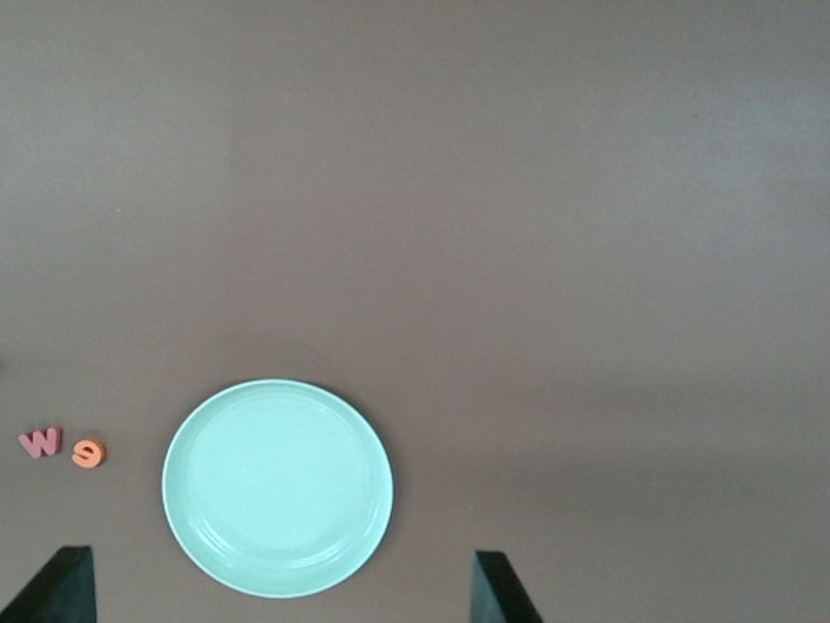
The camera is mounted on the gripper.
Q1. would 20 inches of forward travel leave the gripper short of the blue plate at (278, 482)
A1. No.

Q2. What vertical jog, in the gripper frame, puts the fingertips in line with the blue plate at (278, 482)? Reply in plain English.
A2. It's 4.7 inches down.

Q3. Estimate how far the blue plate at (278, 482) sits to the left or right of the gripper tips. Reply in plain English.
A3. Probably 1.3 inches left.

